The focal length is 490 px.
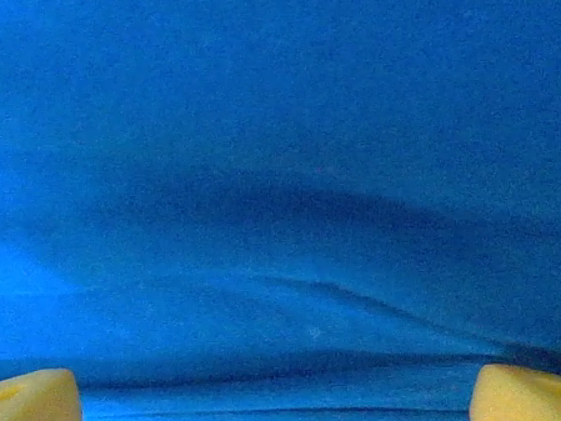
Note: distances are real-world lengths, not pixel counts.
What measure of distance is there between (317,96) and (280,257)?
0.106ft

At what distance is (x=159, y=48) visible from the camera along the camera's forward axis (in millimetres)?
83

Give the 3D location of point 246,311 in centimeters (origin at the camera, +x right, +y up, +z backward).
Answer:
(-0.7, -2.2, -10.5)

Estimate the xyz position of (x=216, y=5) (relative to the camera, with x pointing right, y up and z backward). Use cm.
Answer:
(-1.0, 3.3, -7.9)

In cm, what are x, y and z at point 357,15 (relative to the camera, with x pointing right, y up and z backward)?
(1.2, 3.0, -7.5)

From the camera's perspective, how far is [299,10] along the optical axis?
0.251ft

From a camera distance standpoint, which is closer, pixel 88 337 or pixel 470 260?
pixel 470 260

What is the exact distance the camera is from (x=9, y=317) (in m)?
0.123

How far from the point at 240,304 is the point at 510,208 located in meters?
0.056

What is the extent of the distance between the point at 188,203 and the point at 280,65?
0.033 meters

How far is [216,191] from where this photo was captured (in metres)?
0.094

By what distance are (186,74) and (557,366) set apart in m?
0.086

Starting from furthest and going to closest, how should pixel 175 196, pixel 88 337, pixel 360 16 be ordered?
pixel 88 337, pixel 175 196, pixel 360 16

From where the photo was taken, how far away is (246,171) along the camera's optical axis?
91mm

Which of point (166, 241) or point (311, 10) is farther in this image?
point (166, 241)

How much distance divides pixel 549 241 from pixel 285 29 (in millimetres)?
57

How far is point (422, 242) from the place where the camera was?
8.8 cm

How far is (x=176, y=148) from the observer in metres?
0.092

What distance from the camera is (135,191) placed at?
0.321 feet

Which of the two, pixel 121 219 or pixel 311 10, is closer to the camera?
pixel 311 10

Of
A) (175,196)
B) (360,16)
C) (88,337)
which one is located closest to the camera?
(360,16)

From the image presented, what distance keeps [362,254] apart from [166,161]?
0.041m

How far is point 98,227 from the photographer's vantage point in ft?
0.336
